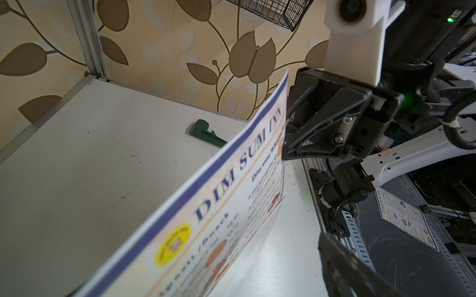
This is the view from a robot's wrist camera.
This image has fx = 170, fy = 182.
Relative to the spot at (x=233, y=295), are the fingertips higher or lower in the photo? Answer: higher
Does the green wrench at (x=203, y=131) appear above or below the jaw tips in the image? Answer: above
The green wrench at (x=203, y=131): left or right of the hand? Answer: left
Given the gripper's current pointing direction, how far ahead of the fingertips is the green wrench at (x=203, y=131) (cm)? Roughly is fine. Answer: 39 cm
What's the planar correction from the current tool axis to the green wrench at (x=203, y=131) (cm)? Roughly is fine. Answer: left 10 cm, down 9 cm
